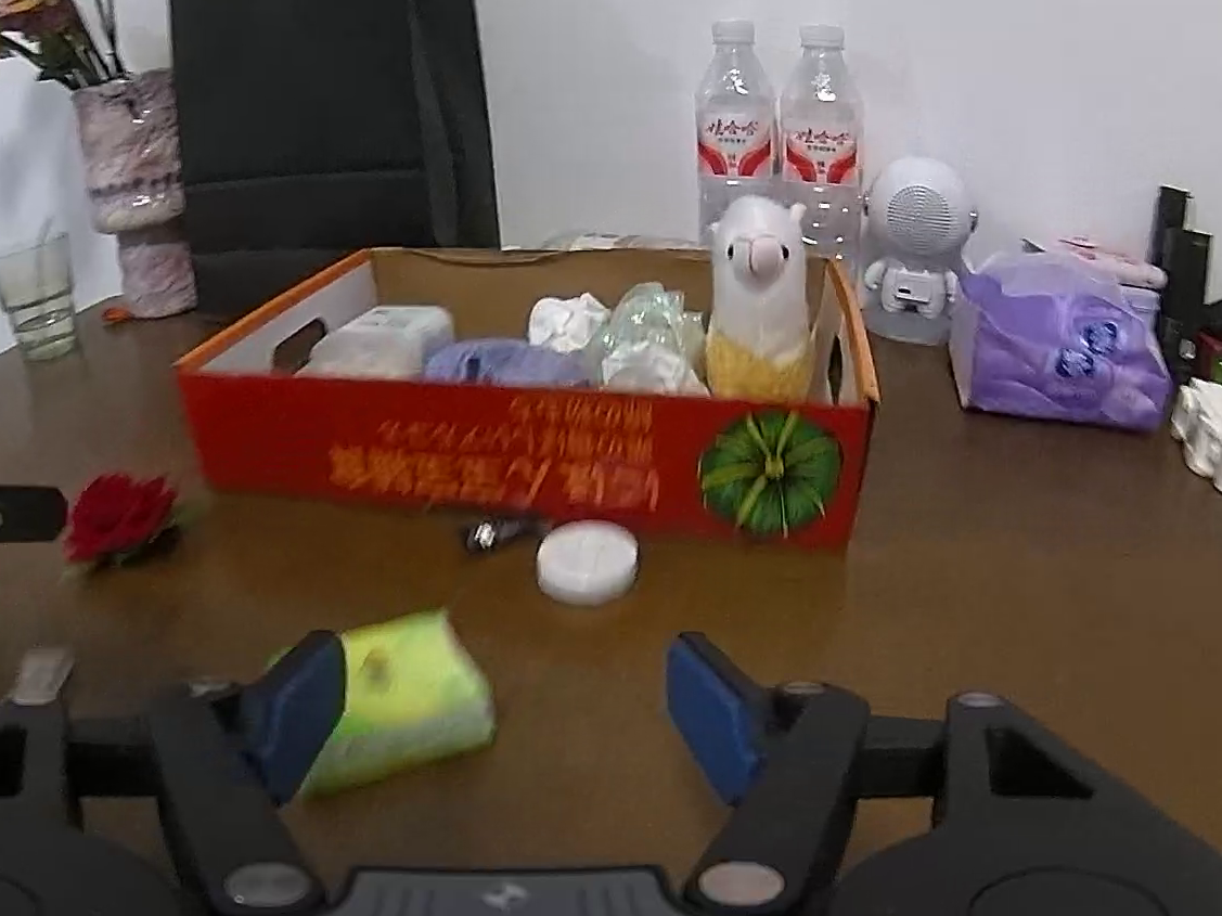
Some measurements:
If a card slides sideways across the lens and the yellow-green soft tissue packet located at (403, 699) is still visible after the white round lid is hidden, which side did the card come from, left or right?
right
Swiping on a touchscreen showing this image from the white round lid straight over to the yellow-green soft tissue packet located at (403, 699), would the swipe go right or left?
left
